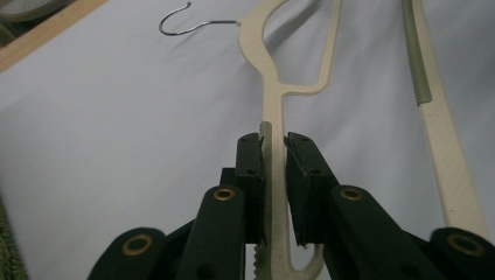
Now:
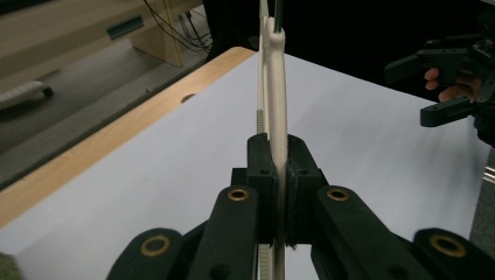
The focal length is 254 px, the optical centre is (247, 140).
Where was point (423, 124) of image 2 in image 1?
moved
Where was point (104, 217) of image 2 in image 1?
[85, 82]
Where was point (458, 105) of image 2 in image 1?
moved
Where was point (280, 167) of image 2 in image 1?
moved
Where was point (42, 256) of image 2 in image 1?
[12, 126]
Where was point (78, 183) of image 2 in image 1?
[58, 44]
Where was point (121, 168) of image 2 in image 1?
[111, 23]
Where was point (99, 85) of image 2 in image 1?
out of view
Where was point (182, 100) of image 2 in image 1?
out of view
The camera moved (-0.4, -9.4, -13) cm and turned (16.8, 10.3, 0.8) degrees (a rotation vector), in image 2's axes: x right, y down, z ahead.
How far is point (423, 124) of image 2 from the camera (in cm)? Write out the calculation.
Match in image 1: it moved, so can't triangulate
Depth by eye ≈ 25.5 cm
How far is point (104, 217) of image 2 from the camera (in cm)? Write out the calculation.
Match in image 1: (85, 82)
Lens distortion: small
Without the rotation = (85, 82) rotated by (-16.8, -10.3, -0.8) degrees = (16, 158)
Shift in x = 16 − 104 = -88 px
Pixels from centre = 16 − 247 = -231 px
Depth = (focal length × move right − pixels from centre × move ahead) ÷ shift = (254 × (-0.4) − (-231) × (-13)) ÷ (-88) = (-101.6 − 3003) ÷ (-88) = -3104.6 ÷ (-88) = 35.3 cm
